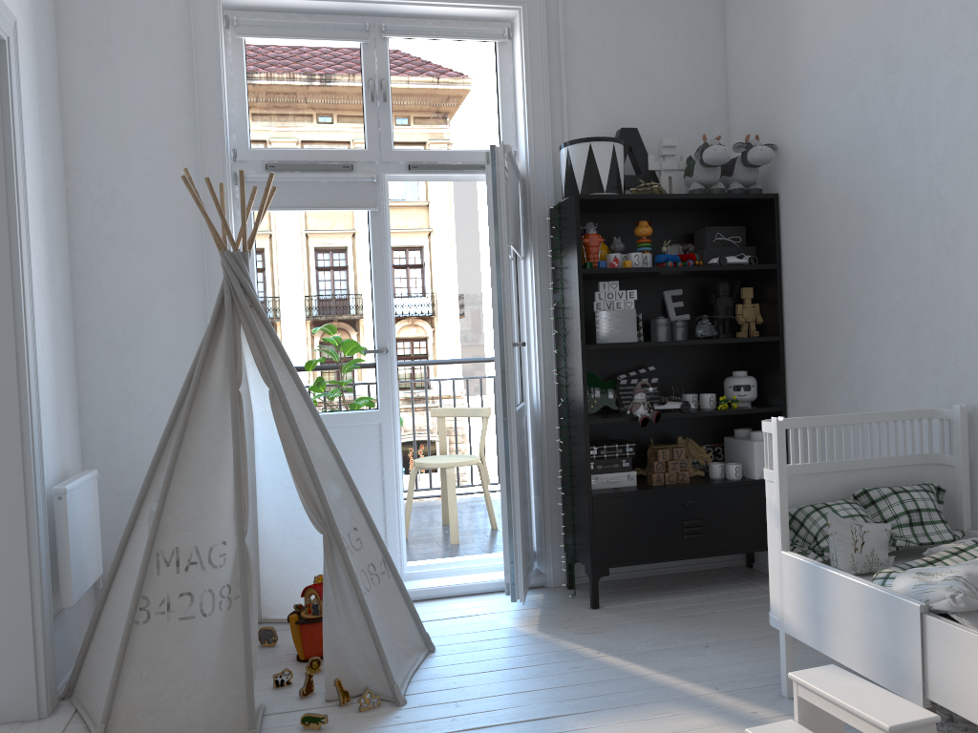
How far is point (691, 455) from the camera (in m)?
3.694
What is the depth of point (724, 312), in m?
3.721
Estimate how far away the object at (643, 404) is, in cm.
346.3
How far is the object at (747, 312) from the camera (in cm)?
371.9
